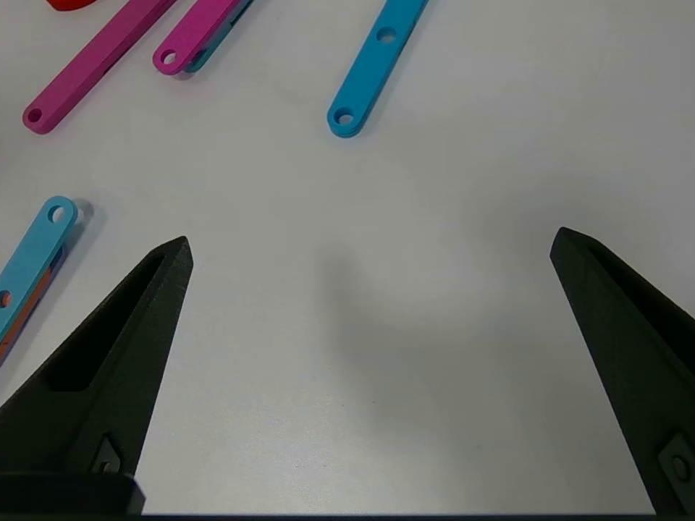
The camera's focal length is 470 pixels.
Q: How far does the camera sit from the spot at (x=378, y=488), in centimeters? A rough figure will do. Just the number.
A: 19
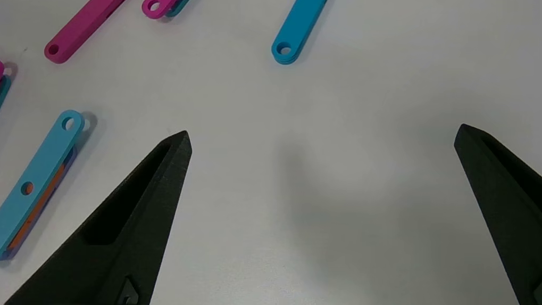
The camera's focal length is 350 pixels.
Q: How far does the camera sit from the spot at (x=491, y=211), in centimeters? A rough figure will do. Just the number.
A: 10
